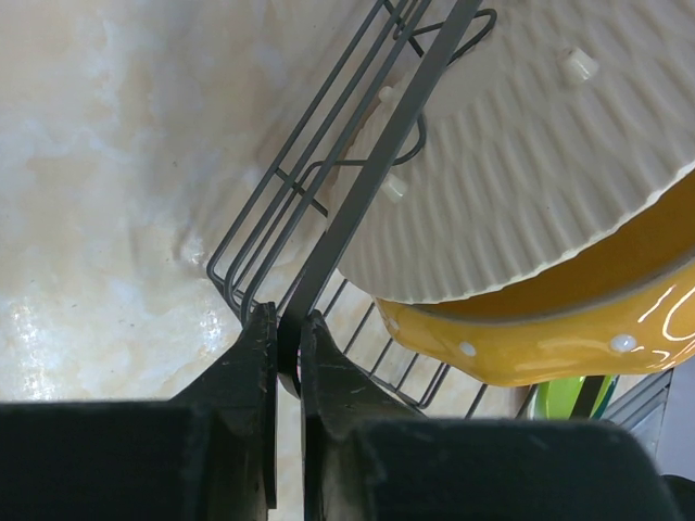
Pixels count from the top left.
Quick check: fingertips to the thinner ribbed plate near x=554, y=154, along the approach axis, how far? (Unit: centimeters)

I'd say 3.3 centimeters.

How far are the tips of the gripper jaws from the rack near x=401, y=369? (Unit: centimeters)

Roughly 22.8 centimeters.

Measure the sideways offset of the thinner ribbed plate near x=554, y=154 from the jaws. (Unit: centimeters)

That's 7.9 centimeters to the right.

